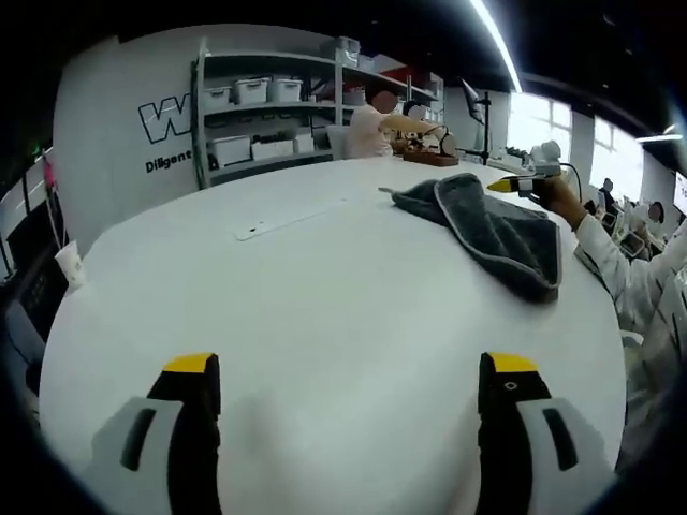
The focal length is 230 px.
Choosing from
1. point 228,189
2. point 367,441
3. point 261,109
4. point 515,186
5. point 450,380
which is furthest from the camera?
point 261,109

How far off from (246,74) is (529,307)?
9.705ft

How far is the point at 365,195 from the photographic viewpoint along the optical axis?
0.542 meters

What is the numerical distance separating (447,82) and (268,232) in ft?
20.759

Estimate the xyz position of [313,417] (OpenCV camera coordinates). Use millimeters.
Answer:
(-22, 105, 120)

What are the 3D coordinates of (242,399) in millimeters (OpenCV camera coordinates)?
(-76, 102, 125)

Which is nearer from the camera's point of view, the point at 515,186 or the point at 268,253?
the point at 268,253

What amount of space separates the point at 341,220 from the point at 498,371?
1.168 feet

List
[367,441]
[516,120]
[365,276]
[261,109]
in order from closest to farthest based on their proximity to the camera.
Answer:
[367,441] < [365,276] < [261,109] < [516,120]

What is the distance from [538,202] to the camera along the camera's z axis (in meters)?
0.359

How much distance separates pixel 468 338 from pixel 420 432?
9.7 cm

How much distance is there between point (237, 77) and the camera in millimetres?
1697

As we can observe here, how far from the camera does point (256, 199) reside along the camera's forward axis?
0.551 meters

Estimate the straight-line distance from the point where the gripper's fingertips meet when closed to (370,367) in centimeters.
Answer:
4.9

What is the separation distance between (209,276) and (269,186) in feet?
1.632

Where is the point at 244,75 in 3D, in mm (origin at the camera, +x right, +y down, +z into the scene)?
(-1169, -2044, 1732)

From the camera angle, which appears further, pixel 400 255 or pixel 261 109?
pixel 261 109

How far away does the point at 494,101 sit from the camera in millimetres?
3647

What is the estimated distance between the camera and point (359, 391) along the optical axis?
138 mm

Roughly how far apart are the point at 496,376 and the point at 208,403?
0.396ft

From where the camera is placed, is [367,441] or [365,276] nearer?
[367,441]

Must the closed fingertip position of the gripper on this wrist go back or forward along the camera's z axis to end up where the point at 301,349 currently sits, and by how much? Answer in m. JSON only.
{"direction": "forward", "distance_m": 0.046}

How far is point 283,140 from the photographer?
8.255ft

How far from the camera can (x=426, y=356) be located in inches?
6.32

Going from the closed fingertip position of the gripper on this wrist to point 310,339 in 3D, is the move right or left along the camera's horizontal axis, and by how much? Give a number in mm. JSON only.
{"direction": "left", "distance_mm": 29}

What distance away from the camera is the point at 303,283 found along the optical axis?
0.245 m

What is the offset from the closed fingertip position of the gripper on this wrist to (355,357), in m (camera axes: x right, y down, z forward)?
(0.009, 0.028, 0.039)
